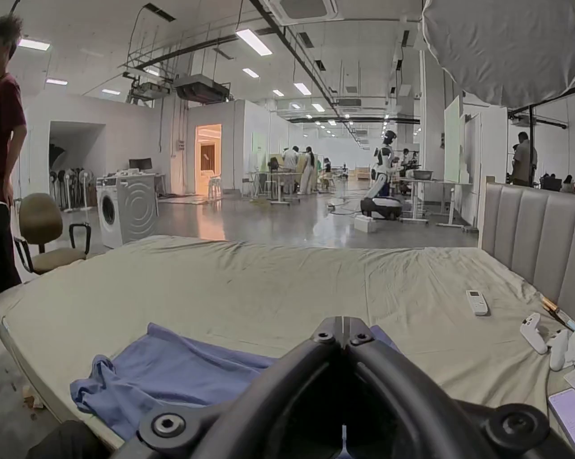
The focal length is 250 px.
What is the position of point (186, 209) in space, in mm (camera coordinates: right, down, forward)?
(-2368, -426, 5711)

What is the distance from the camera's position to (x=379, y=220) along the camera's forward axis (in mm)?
4054

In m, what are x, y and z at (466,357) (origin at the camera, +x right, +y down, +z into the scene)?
(0.368, 0.292, 0.412)

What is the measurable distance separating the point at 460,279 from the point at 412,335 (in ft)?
1.303

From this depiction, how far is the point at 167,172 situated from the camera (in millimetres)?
7507

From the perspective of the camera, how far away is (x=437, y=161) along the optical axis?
509.0cm

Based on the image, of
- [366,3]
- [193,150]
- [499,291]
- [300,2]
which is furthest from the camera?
[193,150]

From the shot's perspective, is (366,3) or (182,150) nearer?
(366,3)

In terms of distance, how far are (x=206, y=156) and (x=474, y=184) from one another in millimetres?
7487

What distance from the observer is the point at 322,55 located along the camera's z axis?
724.4 centimetres

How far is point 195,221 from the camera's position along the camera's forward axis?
4538 millimetres

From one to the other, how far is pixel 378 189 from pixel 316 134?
4210mm

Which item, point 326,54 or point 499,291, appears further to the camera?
point 326,54

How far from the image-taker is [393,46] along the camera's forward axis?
5887mm

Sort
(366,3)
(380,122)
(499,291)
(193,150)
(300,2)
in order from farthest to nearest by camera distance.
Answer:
(193,150), (380,122), (366,3), (300,2), (499,291)

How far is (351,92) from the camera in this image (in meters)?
7.450

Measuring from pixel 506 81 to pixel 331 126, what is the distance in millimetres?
7112

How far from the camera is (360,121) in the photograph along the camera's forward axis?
709.7 cm

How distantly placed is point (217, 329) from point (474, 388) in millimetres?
597

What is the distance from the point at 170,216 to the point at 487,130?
570.7cm

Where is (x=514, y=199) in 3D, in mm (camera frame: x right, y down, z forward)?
(867, -104, 703)

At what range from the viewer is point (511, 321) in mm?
465
